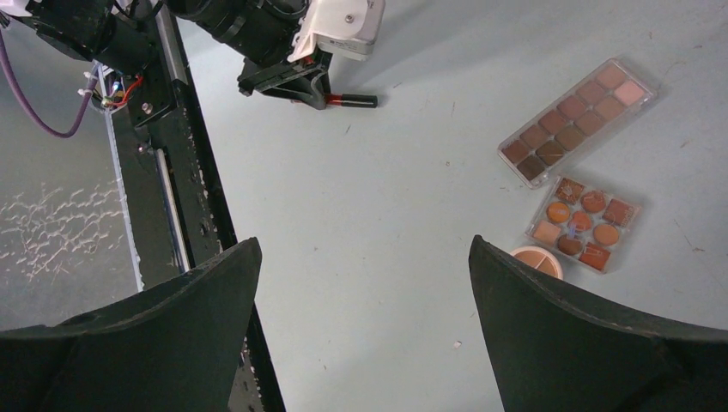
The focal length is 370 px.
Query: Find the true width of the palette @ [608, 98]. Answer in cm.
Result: ~5.3 centimeters
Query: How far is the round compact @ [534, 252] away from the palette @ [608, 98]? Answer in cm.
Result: ~15.7 centimeters
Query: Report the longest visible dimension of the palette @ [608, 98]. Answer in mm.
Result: ~134 millimeters
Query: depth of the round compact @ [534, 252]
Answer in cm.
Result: ~31.3 centimeters
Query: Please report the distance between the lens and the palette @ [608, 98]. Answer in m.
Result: ~0.330 meters
